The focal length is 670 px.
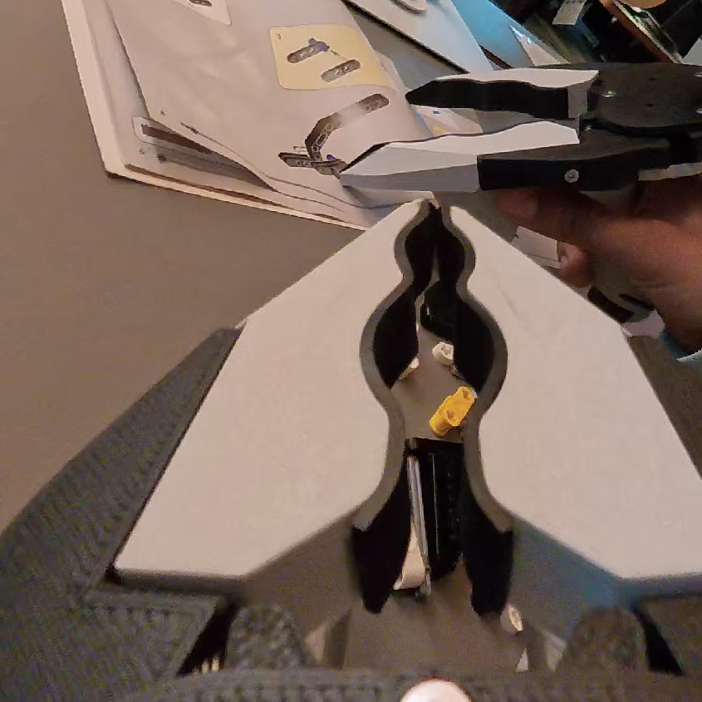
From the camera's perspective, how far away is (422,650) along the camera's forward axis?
186 mm

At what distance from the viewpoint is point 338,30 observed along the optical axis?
0.315 m

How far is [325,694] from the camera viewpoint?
0.056m

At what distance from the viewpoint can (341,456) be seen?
3.13 inches

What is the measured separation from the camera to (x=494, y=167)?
0.811 ft

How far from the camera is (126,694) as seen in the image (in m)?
0.063

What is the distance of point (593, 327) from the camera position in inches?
3.64

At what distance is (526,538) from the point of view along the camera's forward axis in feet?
0.229

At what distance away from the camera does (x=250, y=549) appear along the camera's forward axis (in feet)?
0.235
